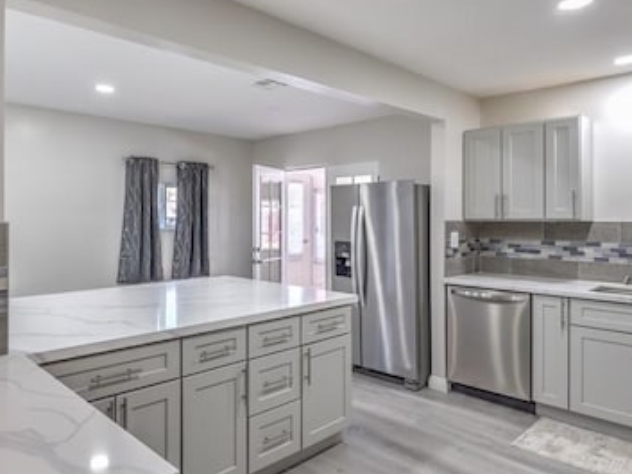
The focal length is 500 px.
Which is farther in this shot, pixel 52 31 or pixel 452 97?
pixel 452 97

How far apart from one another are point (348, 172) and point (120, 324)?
3.77 m

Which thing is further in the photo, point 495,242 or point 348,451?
point 495,242

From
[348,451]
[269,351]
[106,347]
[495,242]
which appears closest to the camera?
[106,347]

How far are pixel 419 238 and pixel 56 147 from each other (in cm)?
351

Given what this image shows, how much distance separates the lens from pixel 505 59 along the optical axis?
3.44m

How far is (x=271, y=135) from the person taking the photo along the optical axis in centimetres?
614

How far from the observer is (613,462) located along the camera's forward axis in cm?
300

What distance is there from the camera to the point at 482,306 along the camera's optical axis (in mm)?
3885

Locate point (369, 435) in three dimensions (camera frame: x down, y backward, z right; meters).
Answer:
(1.25, -3.19, 0.32)

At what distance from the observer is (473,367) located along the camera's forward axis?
3926 mm

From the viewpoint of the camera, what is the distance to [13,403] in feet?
3.99

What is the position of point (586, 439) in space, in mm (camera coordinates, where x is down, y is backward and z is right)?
(1262, -3307, 1658)

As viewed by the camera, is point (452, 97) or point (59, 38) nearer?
point (59, 38)

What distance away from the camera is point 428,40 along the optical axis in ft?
10.1

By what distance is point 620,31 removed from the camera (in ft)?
9.80

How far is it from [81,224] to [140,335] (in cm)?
346

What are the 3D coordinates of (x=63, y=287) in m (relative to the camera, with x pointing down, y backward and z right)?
(0.51, -4.79, -2.55)

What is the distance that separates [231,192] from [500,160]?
3319mm

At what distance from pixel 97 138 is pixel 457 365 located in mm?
4003

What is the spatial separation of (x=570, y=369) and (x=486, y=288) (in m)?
0.75

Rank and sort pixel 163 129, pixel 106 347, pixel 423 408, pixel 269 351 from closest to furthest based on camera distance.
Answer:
pixel 106 347
pixel 269 351
pixel 423 408
pixel 163 129

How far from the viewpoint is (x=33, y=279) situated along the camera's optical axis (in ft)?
14.9
